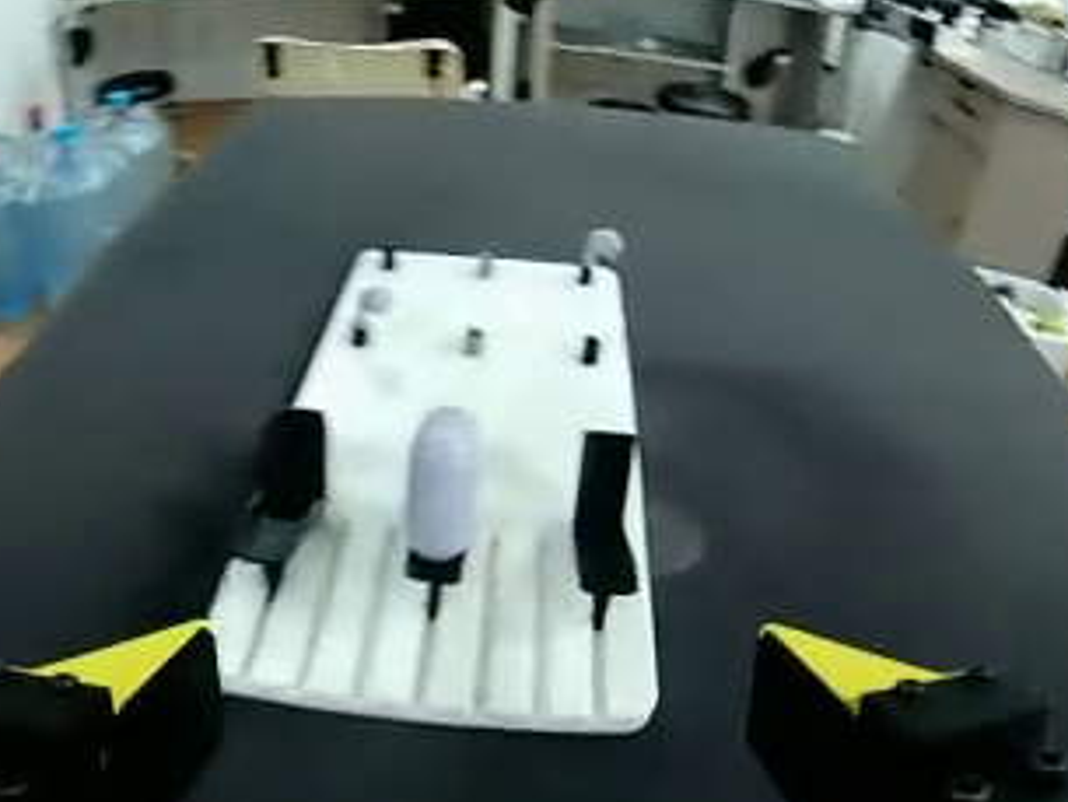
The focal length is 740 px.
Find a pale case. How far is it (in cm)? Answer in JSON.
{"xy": [439, 481], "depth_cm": 24.5}
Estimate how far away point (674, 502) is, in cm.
30.9
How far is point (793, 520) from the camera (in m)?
0.30
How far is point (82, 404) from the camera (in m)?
0.35
